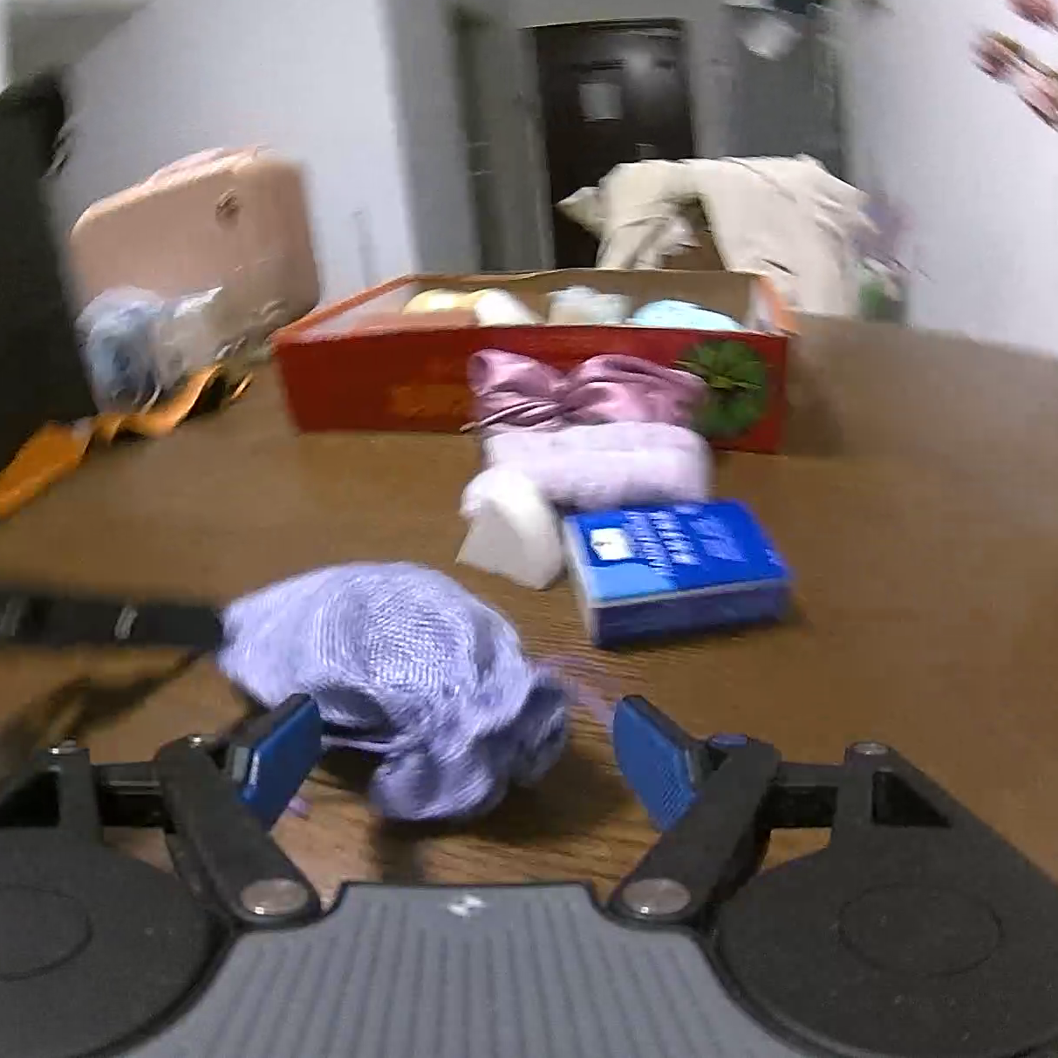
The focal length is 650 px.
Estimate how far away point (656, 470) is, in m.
0.252
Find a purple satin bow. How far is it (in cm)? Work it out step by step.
Location: (517, 390)
Edge pixels: (473, 390), (705, 390)
Apparent span = 705 - 473 = 232 px
Real span: about 12.3 cm
Distance = focal length * real span / apparent span = 650 * 12.3 / 232 = 34.5 cm
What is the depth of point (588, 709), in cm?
19.8
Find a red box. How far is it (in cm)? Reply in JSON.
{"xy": [347, 378], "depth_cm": 40.0}
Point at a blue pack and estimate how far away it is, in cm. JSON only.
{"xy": [682, 568], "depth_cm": 21.2}
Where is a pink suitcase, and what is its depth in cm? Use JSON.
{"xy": [221, 217], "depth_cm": 63.5}
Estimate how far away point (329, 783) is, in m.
0.183
